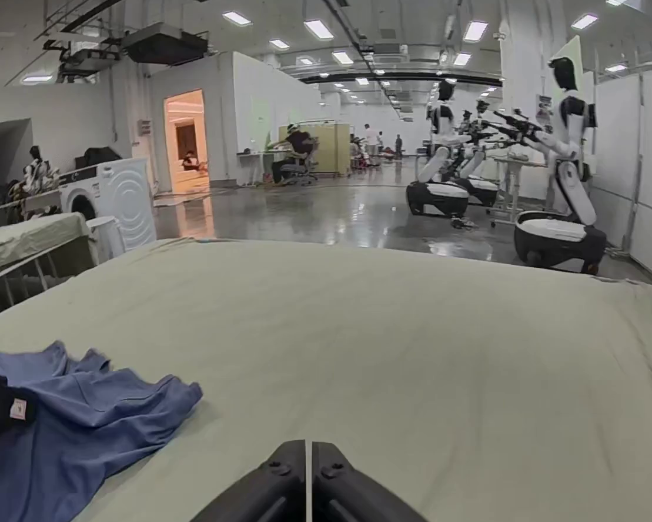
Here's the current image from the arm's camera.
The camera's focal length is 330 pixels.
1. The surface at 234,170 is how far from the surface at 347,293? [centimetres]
696.9 cm.
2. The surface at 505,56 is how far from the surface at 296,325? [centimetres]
637.2 cm.
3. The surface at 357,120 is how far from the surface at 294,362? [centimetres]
755.7 cm.
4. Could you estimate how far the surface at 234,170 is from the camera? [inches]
275.8 in.
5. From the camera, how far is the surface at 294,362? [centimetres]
43.8 cm.
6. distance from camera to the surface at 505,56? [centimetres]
464.9 cm.
